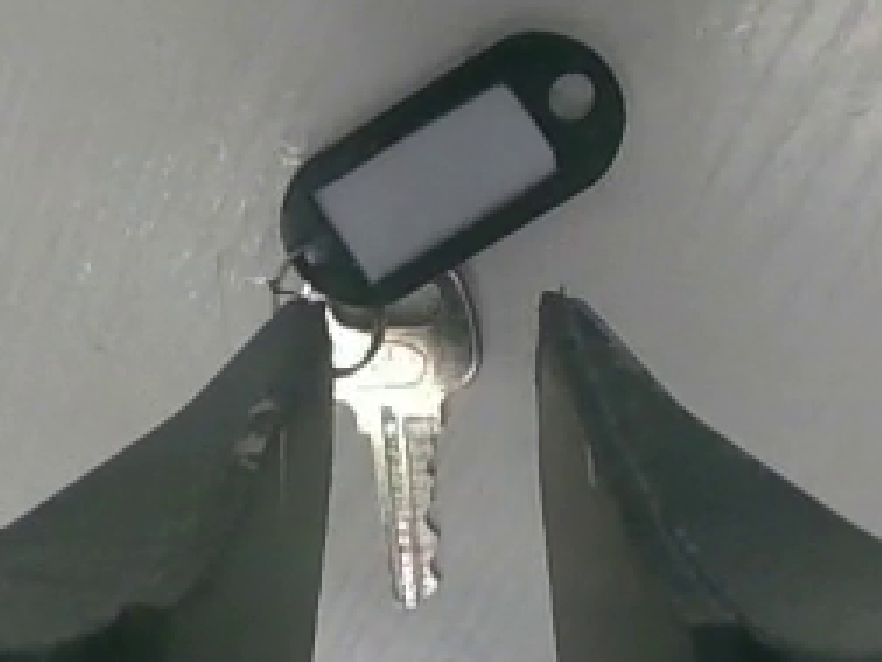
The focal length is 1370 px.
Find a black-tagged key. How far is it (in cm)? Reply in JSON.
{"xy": [523, 124], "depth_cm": 17.7}
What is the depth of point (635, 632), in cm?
7.5
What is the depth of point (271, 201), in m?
0.184
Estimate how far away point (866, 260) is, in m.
0.178
